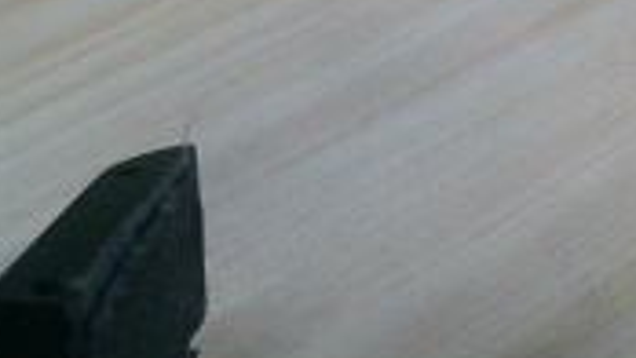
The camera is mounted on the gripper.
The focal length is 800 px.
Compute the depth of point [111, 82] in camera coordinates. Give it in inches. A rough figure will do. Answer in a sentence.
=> The camera sees point [111, 82] at a depth of 6 inches.
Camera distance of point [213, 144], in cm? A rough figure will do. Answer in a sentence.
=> From the viewpoint of this photo, point [213, 144] is 14 centimeters away.
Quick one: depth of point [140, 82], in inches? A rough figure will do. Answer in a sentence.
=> From where the picture was taken, point [140, 82] is about 6 inches away.
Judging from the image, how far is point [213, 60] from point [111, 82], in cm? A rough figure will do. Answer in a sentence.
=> The direct distance between point [213, 60] and point [111, 82] works out to 2 centimeters.
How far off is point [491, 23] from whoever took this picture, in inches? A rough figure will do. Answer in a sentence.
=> Relative to the camera, point [491, 23] sits at a depth of 6 inches.
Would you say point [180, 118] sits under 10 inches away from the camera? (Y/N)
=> Y.
